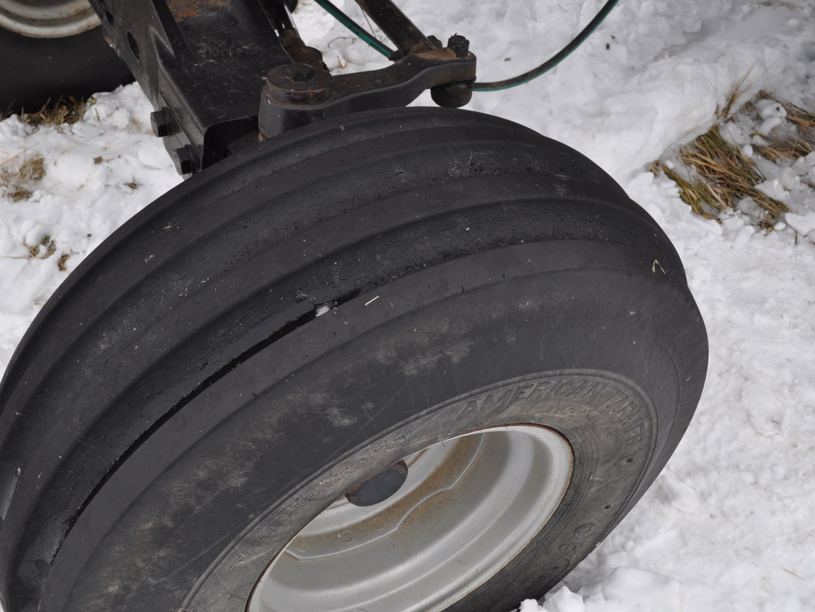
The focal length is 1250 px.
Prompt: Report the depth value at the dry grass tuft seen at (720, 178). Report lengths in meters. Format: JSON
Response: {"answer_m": 2.33}

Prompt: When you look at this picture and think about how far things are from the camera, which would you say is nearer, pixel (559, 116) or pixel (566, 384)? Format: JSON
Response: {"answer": "pixel (566, 384)"}

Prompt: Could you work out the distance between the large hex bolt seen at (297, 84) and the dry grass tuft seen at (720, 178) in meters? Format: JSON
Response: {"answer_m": 1.25}

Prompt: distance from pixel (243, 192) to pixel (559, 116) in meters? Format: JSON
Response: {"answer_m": 1.23}

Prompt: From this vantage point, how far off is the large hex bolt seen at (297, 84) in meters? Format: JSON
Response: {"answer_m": 1.33}

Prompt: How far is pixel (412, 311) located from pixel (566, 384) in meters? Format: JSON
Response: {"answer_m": 0.21}

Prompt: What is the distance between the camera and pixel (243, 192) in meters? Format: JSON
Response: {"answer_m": 1.25}

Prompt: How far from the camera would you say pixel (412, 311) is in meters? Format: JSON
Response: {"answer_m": 1.17}

